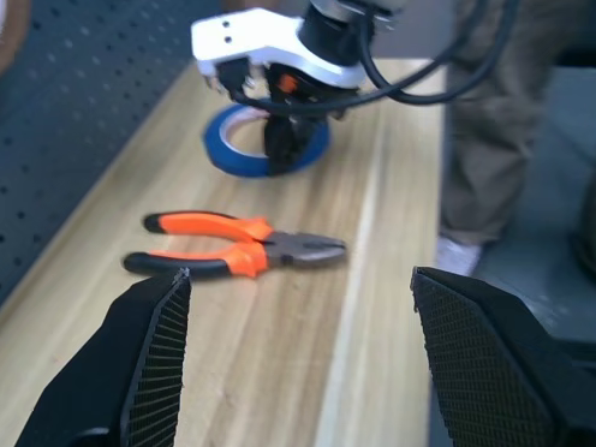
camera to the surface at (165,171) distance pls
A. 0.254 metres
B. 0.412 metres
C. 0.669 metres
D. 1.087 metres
B
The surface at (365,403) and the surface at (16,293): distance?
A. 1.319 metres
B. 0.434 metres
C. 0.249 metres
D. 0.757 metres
C
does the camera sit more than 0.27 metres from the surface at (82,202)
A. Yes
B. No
A
